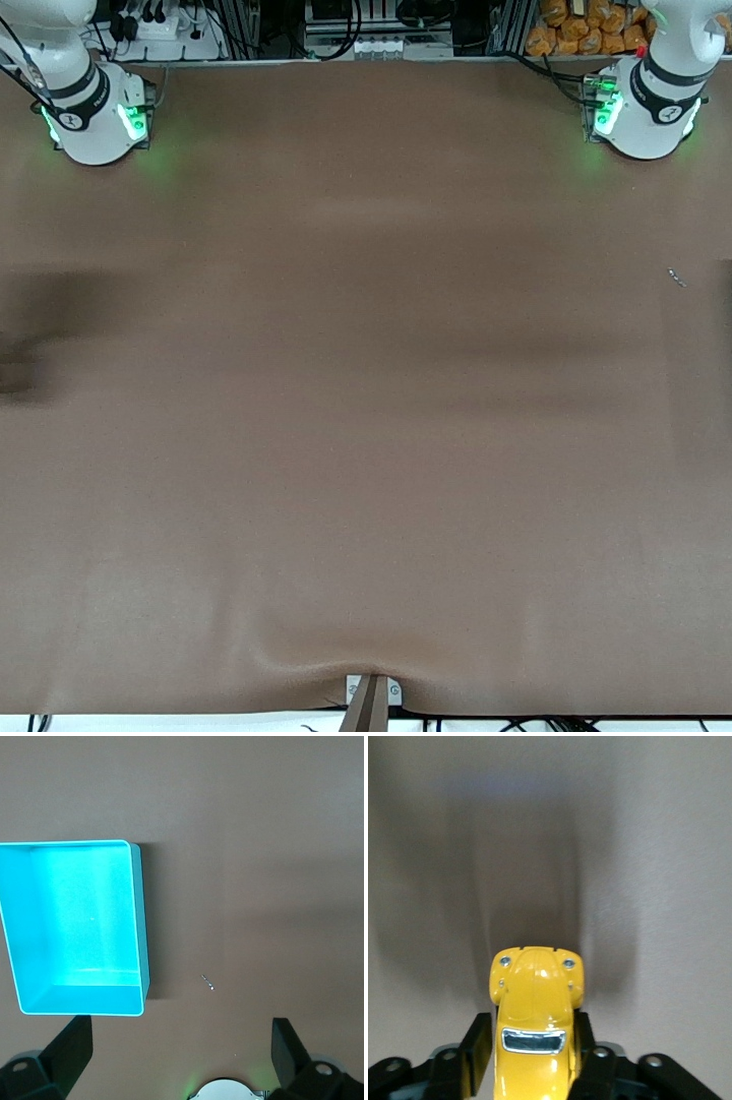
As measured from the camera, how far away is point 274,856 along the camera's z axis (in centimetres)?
52.8

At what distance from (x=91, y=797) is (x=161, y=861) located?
162mm

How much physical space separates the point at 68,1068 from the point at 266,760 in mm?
519

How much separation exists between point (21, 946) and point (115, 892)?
7.38 inches

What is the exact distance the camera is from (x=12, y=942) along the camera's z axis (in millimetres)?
533

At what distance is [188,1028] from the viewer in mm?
637

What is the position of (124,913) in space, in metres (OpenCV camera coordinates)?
(-0.108, -0.008, 0.590)

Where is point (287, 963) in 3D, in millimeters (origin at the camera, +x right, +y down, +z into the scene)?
(204, 88, 580)

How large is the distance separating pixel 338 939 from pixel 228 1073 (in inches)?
14.52

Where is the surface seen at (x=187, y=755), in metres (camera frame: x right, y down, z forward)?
(0.009, -0.267, 0.501)

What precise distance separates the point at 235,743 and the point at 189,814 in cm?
13.3

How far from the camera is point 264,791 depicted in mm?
503

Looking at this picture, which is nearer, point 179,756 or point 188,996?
point 179,756

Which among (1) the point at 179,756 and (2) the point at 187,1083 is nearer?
(1) the point at 179,756

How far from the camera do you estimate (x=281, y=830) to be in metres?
0.515

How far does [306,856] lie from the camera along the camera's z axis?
1.719ft

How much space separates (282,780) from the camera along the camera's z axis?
1.627 ft

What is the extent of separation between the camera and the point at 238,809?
1.684ft

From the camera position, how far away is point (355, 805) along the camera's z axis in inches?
19.50

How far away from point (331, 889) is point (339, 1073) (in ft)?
1.632

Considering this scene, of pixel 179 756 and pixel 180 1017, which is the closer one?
pixel 179 756
